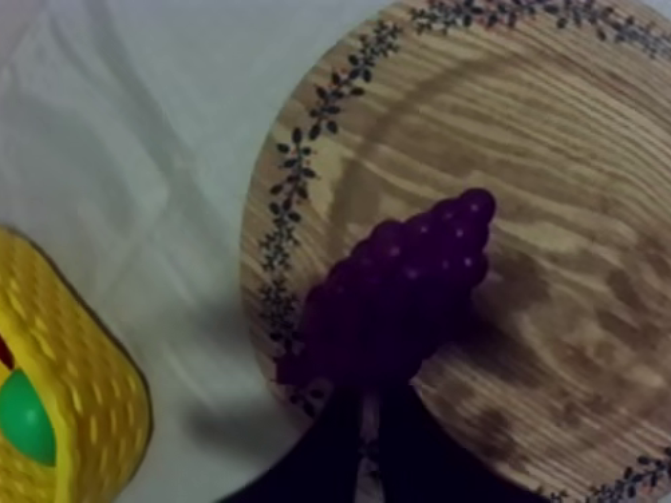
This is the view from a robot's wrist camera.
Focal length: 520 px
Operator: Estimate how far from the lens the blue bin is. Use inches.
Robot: Not in view
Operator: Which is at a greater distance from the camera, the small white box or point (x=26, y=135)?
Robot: No small white box in this image
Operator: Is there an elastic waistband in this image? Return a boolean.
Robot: False
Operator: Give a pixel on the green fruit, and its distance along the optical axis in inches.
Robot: (x=24, y=414), 12.0 in
